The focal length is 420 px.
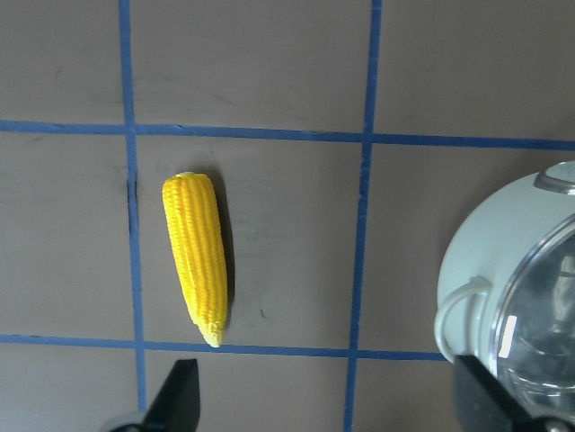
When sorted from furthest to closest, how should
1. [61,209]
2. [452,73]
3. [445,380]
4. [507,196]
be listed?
[445,380], [61,209], [452,73], [507,196]

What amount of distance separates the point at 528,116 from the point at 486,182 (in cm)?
7.5

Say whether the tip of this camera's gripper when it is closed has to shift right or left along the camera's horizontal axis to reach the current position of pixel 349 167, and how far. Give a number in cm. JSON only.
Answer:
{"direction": "right", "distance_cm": 4.8}

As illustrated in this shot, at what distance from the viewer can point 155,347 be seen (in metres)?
0.469

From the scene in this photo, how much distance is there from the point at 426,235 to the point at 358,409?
0.218 m

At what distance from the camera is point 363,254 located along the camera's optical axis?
44.3 centimetres

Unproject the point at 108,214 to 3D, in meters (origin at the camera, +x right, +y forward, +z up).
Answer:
(-0.193, 0.439, 0.001)

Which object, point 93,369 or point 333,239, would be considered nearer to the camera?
point 333,239

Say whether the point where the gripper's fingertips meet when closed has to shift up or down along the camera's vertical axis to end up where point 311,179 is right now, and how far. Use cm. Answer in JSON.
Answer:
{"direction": "up", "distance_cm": 9.5}

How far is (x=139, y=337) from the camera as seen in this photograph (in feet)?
1.530

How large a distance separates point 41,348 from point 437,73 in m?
0.519

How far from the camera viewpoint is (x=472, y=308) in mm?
336

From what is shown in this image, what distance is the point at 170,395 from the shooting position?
12.0cm

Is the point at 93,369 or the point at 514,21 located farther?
the point at 93,369

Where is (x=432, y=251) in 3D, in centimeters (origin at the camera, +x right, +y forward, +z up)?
(15.0, 44.1, -3.8)

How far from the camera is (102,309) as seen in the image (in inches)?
18.11

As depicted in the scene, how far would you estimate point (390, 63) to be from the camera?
1.328ft

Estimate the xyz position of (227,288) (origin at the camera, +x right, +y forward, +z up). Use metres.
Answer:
(-0.066, 0.428, -0.075)

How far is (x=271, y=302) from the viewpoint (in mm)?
457

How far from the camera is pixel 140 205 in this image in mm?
437

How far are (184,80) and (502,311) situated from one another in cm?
34.9

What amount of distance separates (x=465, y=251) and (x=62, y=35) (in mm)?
434

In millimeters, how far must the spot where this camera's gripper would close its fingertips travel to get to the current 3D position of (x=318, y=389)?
346

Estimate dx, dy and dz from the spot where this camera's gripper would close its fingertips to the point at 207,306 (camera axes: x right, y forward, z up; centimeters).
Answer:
(-9.5, 25.4, -3.2)

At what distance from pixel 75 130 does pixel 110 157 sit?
1.68 inches

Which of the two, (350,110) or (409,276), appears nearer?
(350,110)

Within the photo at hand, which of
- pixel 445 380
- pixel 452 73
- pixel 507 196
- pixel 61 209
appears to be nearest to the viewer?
pixel 507 196
